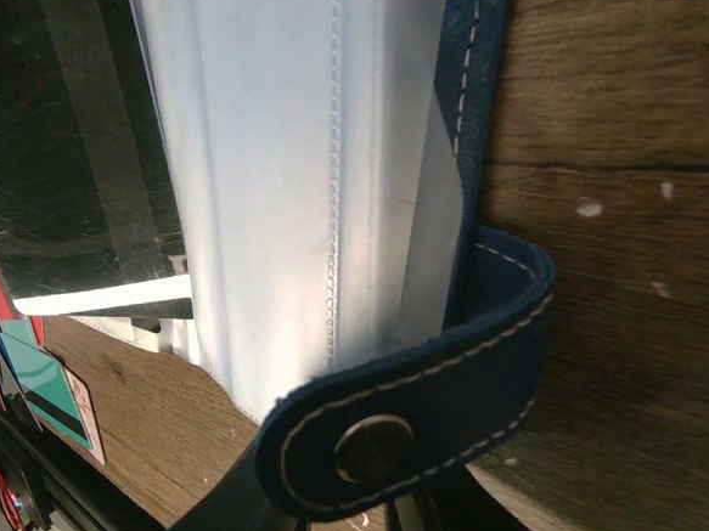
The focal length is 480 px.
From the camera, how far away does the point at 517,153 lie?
6.8 cm

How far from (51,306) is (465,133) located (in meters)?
0.113

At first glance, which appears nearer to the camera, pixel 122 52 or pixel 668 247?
pixel 668 247

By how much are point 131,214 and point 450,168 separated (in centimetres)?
7.8

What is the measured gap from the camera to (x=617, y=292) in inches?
2.64

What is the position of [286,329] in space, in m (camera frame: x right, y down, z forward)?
(-0.013, 0.012, 0.091)

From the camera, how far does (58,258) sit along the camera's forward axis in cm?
11.4

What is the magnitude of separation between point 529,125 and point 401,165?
0.018 meters

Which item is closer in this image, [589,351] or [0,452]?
[589,351]

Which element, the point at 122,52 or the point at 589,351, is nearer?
the point at 589,351

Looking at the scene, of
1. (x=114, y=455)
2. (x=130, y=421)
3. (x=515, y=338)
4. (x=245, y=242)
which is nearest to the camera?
(x=515, y=338)

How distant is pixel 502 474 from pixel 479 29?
0.252ft

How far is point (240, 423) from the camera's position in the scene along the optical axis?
14.3 centimetres

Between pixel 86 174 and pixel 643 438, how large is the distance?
0.121 meters

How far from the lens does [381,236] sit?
7.2cm

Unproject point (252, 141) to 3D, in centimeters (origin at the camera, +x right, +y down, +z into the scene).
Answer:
(-1.7, -2.1, 7.9)

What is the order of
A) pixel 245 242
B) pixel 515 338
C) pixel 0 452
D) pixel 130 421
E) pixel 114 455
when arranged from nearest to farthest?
pixel 515 338
pixel 245 242
pixel 130 421
pixel 114 455
pixel 0 452

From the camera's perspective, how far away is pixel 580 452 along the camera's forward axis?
3.11 inches

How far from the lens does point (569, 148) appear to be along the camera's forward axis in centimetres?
6.4

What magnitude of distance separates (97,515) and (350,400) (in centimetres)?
31.1

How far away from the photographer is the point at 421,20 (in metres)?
0.061

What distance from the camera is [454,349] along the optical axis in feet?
0.183

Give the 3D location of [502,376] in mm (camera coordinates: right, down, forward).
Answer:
(19, 14, 62)
